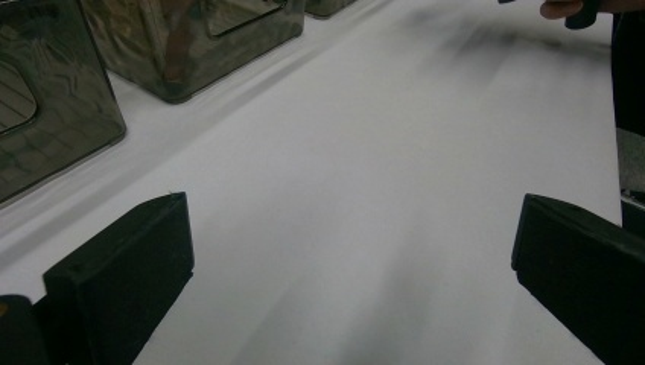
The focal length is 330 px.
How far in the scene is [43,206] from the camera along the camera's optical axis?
0.155m

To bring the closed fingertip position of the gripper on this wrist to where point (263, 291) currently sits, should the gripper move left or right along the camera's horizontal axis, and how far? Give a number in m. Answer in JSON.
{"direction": "left", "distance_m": 0.035}

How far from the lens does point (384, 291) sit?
14.7 centimetres

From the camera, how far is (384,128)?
0.732ft

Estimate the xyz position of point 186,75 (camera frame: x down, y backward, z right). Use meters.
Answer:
(-0.067, -0.206, -0.085)

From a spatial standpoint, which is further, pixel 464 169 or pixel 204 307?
pixel 464 169

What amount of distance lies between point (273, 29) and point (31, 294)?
221 millimetres

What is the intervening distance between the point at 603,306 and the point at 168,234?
0.304 feet

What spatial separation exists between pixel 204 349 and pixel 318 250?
0.204 ft

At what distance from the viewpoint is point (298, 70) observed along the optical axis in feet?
0.848

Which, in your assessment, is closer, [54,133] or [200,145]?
[54,133]

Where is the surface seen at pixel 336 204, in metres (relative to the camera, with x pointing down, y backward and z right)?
(0.012, -0.176, 0.008)

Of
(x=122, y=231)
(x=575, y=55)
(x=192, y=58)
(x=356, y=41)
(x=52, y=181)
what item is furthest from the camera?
(x=575, y=55)

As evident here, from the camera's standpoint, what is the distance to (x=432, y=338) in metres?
0.136

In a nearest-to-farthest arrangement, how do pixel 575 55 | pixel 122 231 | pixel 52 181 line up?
pixel 122 231
pixel 52 181
pixel 575 55

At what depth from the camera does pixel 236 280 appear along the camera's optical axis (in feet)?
0.468

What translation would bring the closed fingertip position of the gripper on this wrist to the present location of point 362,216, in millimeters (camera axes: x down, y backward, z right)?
(10, -59, 11)

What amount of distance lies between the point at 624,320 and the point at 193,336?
128mm

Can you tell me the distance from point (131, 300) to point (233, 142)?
0.143 meters

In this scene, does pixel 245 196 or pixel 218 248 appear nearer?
pixel 218 248

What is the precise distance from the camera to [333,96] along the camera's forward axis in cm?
24.1

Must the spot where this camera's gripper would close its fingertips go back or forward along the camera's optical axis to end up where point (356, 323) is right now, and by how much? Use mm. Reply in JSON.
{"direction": "forward", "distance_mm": 23}

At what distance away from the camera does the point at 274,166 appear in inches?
7.44

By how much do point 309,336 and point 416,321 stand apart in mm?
46

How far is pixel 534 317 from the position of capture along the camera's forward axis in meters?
0.147

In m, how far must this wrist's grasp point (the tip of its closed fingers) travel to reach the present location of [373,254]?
0.054

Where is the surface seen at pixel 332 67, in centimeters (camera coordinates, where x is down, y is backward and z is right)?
(-9.3, -26.8, 0.8)
